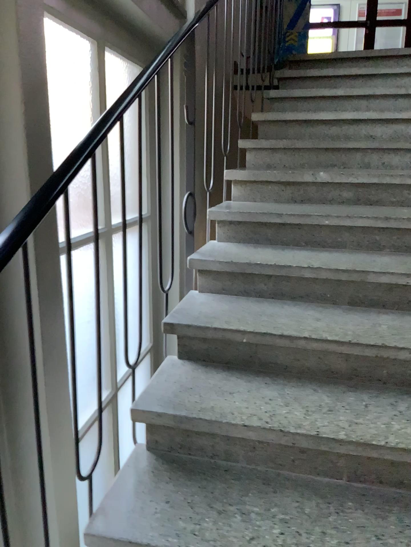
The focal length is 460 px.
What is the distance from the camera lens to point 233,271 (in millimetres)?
1888

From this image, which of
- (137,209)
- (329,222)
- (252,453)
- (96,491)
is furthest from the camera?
(137,209)

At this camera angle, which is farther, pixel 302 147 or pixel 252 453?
pixel 302 147

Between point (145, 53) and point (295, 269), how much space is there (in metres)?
1.37

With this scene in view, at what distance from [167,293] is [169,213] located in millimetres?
526

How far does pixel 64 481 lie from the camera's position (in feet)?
4.68

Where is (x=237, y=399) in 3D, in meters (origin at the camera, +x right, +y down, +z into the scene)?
(0.10, 0.42, 1.45)

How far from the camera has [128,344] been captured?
97.9 inches

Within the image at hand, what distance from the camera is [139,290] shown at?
2748 mm

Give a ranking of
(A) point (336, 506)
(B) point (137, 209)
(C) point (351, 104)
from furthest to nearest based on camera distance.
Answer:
(C) point (351, 104), (B) point (137, 209), (A) point (336, 506)

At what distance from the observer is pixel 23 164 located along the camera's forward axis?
1.24 meters

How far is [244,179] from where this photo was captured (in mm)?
2484

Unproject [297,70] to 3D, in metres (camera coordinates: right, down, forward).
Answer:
(0.70, -1.49, 3.45)

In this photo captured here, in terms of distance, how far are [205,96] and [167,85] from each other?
61 cm

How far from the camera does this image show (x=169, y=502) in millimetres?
1232

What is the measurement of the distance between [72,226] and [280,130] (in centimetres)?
167

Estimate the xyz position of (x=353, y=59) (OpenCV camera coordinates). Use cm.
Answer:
(111, -155, 339)

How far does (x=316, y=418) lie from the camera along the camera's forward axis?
1348 millimetres

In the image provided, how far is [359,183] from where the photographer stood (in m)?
2.31

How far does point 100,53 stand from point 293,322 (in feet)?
4.54

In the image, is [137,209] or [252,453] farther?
[137,209]

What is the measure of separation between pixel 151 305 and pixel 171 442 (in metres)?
1.56

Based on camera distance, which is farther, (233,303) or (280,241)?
(280,241)
